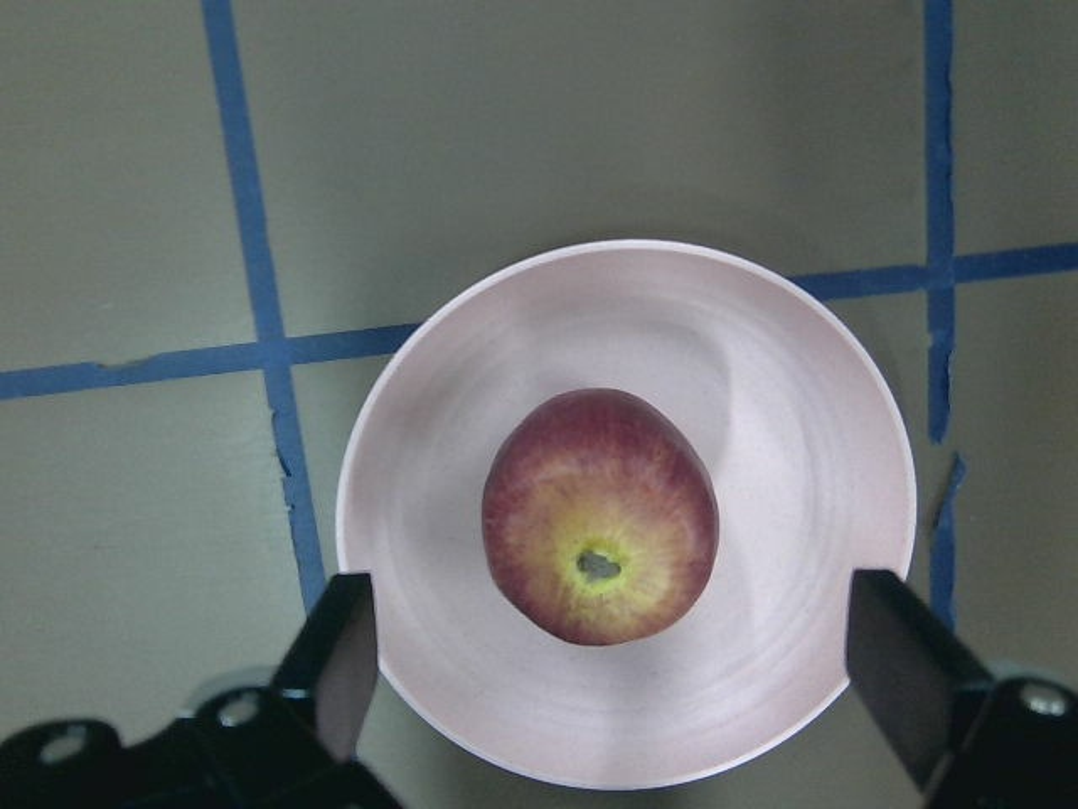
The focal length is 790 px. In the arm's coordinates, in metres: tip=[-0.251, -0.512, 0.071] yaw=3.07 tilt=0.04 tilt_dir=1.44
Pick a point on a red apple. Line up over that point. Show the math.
Red apple: pixel (600, 513)
Going straight down, the gripper lands at: (600, 488)
Offset right in the image ≈ 0.000 m
Offset up in the image ≈ -0.006 m
Image right, in the arm's axes = (cos(yaw), sin(yaw)) = (cos(3.07), sin(3.07)) = (-0.997, 0.072)
Image up, in the arm's axes = (-sin(yaw), cos(yaw)) = (-0.072, -0.997)
Move = offset right · image right + offset up · image up = 0.000 · (-0.997, 0.072) + (-0.006) · (-0.072, -0.997) = (0.000, 0.006) m
New position = tip + move = (-0.251, -0.512) + (0.000, 0.006) = (-0.251, -0.506) m
Distance to move = √(0.000² + 0.006²) = 0.006 m
Lined up to begin with (within 0.02 m)? 0.006 < 0.02, so yes
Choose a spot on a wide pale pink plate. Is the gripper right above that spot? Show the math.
Wide pale pink plate: pixel (784, 405)
Going straight down, the gripper lands at: (600, 488)
Offset right in the image ≈ 0.067 m
Offset up in the image ≈ 0.006 m
Image right, in the arm's axes = (cos(yaw), sin(yaw)) = (cos(3.07), sin(3.07)) = (-0.997, 0.072)
Image up, in the arm's axes = (-sin(yaw), cos(yaw)) = (-0.072, -0.997)
Move = offset right · image right + offset up · image up = 0.067 · (-0.997, 0.072) + 0.006 · (-0.072, -0.997) = (-0.067, -0.001) m
New position = tip + move = (-0.251, -0.512) + (-0.067, -0.001) = (-0.318, -0.513) m
Distance to move = √((-0.067)² + (-0.001)²) = 0.067 m
Lined up (within 0.02 m)? 0.067 ≥ 0.02, so no
